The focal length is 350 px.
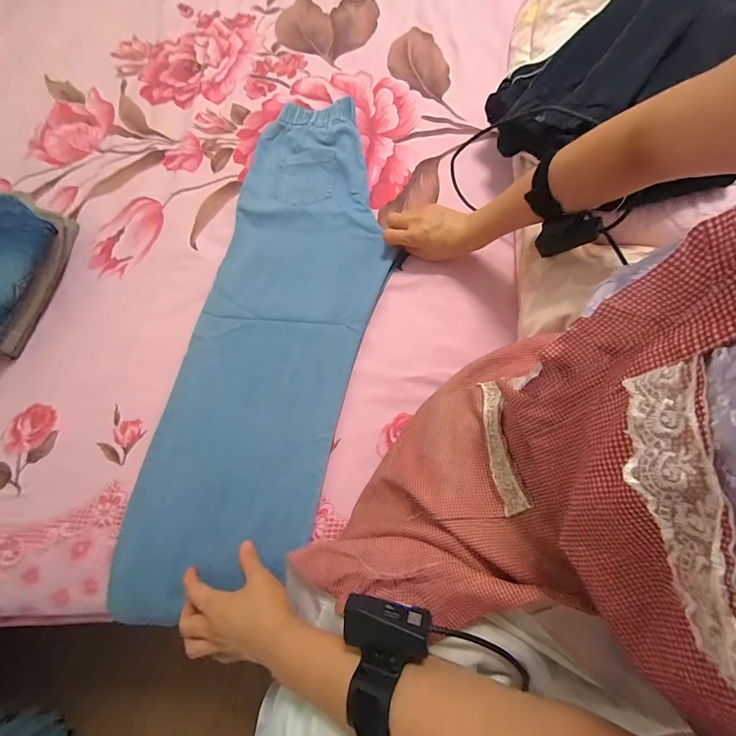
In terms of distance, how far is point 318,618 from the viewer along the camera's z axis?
37.8 centimetres

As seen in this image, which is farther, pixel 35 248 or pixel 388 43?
pixel 388 43

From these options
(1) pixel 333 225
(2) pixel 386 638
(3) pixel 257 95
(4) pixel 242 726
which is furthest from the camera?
(4) pixel 242 726

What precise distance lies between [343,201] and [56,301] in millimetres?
519

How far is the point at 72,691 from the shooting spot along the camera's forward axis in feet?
2.721

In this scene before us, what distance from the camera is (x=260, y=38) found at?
0.835 m

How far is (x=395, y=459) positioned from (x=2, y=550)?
20.65 inches

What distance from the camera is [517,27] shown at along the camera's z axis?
722mm

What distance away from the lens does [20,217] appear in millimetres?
586

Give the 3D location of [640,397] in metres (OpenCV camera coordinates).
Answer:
(0.141, 0.015, 0.182)

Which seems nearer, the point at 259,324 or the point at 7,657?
the point at 259,324

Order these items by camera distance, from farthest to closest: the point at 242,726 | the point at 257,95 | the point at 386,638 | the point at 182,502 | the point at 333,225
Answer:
the point at 242,726
the point at 257,95
the point at 333,225
the point at 182,502
the point at 386,638

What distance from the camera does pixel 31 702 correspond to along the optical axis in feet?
2.548

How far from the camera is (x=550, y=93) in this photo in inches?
20.32

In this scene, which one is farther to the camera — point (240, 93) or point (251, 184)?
point (240, 93)

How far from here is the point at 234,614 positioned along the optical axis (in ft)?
1.206

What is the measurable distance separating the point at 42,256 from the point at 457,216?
68.1 cm

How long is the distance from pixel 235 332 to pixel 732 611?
0.567m

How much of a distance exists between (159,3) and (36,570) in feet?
4.659

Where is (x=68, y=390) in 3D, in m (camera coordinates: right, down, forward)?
(-0.458, 0.034, 0.538)

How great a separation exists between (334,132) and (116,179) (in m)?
0.444

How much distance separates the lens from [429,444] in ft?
1.314

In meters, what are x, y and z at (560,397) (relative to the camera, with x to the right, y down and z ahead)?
(0.143, 0.022, 0.262)
